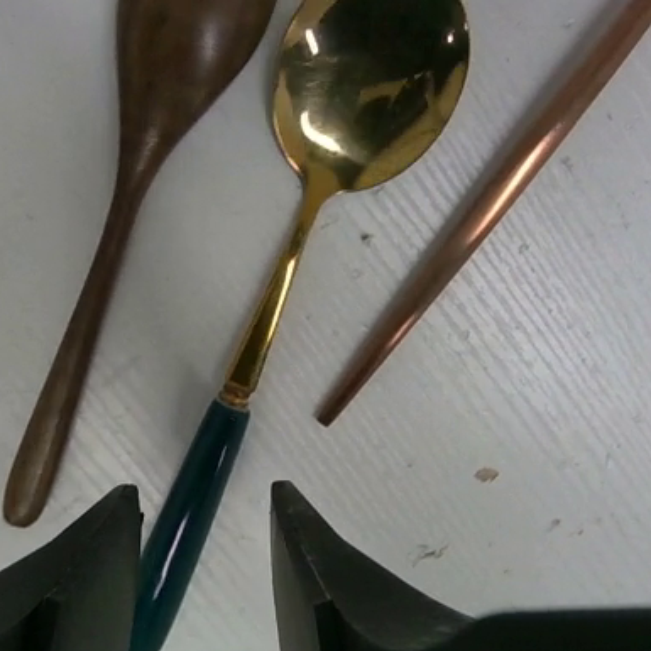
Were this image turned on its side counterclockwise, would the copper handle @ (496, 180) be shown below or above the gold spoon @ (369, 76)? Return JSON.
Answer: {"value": "above"}
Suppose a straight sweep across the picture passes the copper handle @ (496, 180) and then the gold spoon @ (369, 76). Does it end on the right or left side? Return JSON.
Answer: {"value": "left"}
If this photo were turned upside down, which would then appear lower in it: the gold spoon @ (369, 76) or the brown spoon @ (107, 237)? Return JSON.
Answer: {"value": "the gold spoon"}
